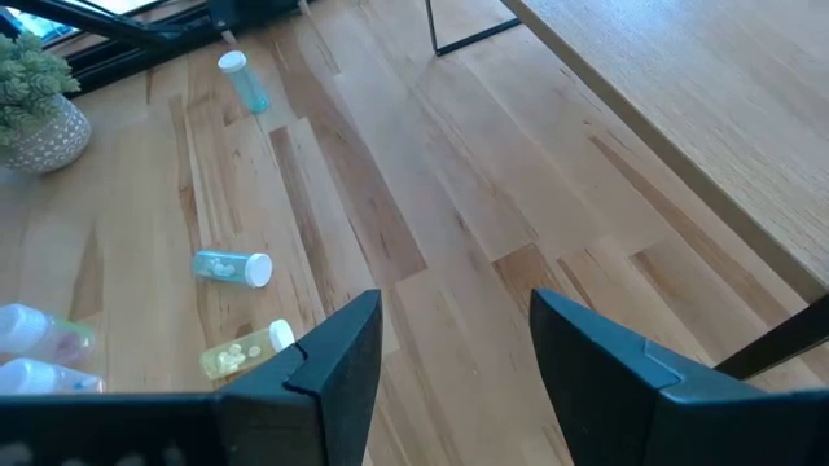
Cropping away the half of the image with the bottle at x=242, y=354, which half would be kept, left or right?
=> right
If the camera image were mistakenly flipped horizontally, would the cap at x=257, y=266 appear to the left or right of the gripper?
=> right
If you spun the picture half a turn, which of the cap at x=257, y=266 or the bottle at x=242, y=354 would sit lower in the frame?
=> the cap
